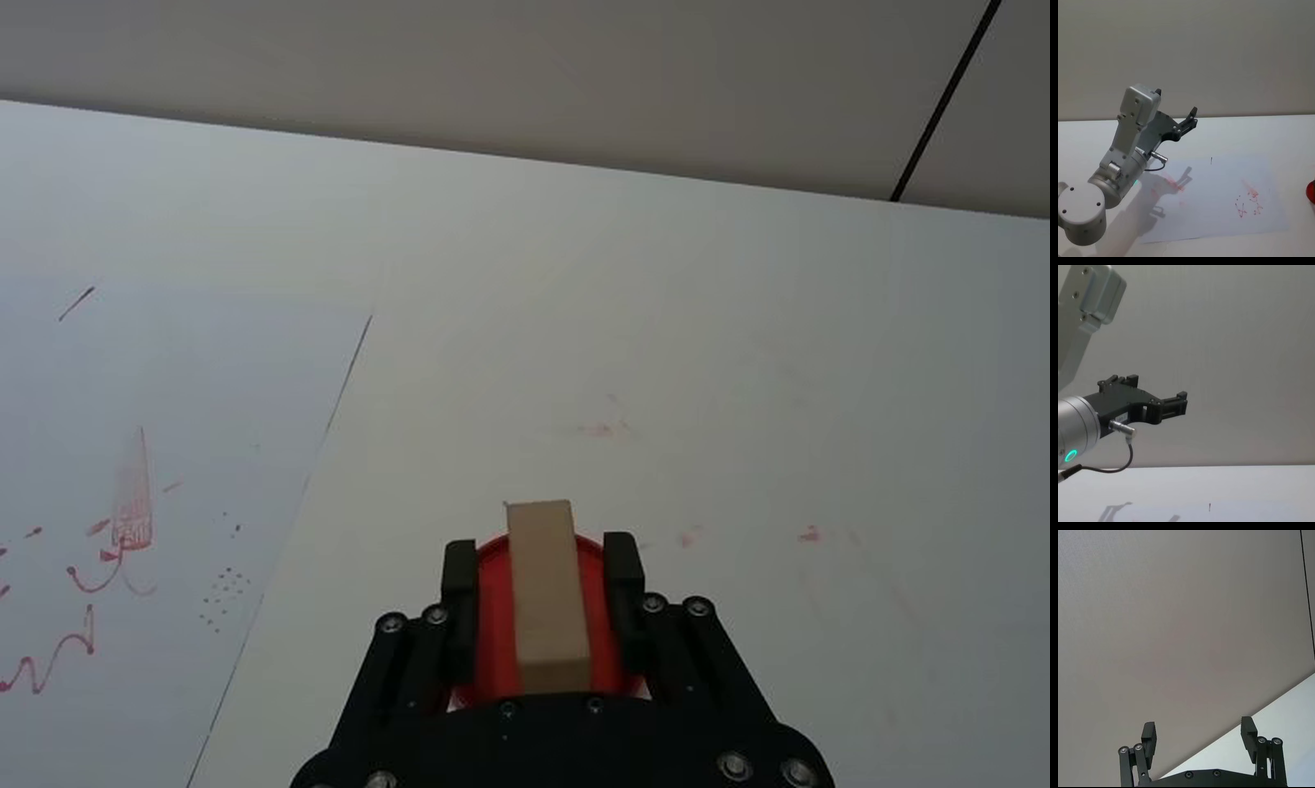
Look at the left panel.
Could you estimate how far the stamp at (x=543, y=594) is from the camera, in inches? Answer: ~5.9 in
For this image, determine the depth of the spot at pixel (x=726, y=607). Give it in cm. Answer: ~21.4 cm
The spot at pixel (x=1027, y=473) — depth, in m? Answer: ~0.245 m
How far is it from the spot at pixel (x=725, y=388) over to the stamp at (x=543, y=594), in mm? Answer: ~153 mm
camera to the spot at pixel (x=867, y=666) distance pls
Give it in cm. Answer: ~20.2 cm
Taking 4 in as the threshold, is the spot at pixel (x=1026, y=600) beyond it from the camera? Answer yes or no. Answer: yes
